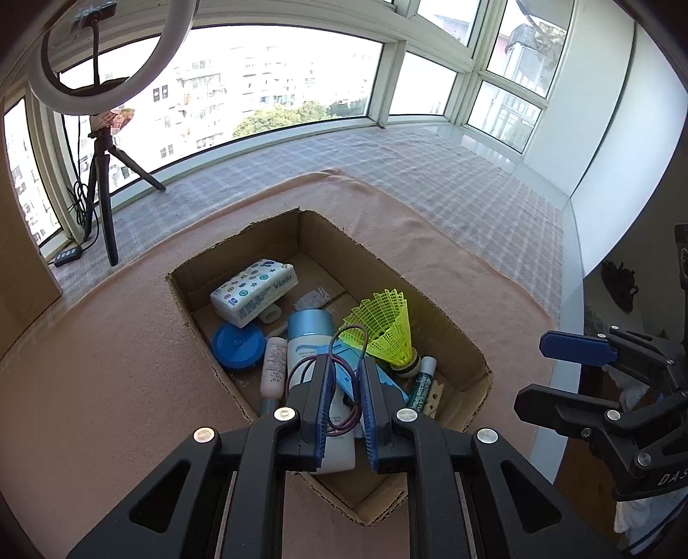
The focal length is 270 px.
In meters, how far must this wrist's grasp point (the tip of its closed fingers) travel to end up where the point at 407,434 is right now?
0.063

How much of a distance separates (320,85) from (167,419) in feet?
2.557

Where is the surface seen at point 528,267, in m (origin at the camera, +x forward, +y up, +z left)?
(0.419, 0.050, -0.352)

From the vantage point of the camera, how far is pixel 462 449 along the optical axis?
2.52 inches

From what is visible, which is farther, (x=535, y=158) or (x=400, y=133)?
(x=535, y=158)

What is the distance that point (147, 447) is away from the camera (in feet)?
0.508

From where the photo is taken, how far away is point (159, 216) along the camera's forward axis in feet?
1.103

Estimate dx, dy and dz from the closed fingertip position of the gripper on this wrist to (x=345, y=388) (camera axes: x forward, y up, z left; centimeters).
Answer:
(6.0, -3.7, 0.0)

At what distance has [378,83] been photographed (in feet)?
2.125

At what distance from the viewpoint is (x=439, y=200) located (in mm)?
495

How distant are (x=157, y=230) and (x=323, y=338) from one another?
1.028 feet

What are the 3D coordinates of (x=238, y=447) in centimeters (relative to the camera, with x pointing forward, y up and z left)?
(6.5, -4.6, 3.2)

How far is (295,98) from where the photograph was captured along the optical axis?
0.534 metres

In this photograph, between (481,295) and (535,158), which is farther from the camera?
(535,158)

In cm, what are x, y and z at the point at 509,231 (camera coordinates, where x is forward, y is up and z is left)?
(48.6, 13.4, -35.6)

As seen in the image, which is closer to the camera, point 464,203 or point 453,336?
point 453,336

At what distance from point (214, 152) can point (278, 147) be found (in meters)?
0.152

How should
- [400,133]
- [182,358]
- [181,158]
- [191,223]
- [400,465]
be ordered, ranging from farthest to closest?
[400,133]
[181,158]
[191,223]
[182,358]
[400,465]

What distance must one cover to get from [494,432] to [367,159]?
608 mm

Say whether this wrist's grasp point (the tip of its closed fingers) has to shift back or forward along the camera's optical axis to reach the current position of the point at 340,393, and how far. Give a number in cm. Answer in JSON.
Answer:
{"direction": "forward", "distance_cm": 6.0}

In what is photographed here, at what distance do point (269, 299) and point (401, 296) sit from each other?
0.117 m

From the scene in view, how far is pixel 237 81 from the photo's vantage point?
392 millimetres

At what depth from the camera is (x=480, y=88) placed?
95.7 centimetres

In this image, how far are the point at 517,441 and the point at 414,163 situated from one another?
2.067ft

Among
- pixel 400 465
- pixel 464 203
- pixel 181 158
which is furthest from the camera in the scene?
pixel 464 203

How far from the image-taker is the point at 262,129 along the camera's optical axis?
0.531m

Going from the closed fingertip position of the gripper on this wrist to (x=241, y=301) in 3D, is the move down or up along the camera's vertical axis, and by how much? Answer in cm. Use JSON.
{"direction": "up", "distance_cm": 2.8}
